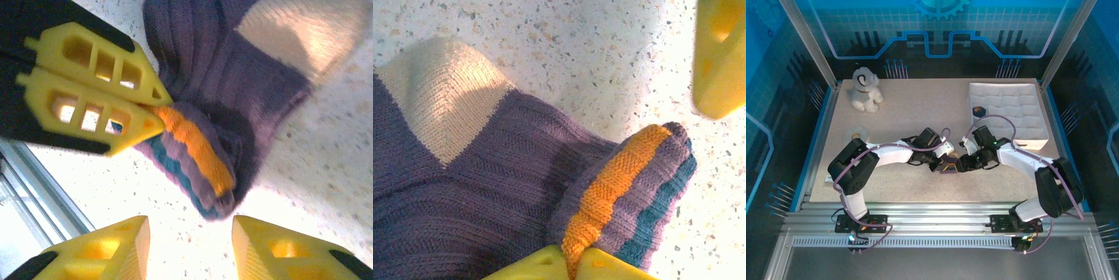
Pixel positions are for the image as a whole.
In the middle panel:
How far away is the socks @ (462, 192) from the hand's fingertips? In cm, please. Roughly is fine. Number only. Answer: 4
